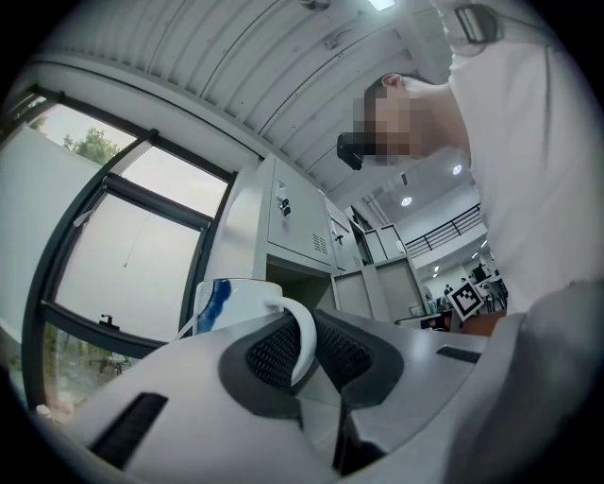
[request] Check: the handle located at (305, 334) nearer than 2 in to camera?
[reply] nope
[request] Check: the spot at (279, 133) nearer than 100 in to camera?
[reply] yep
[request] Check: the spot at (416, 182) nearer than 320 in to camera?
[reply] yep
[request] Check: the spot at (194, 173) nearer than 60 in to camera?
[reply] yep
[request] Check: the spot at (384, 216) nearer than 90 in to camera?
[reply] nope
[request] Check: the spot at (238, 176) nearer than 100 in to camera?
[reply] yep
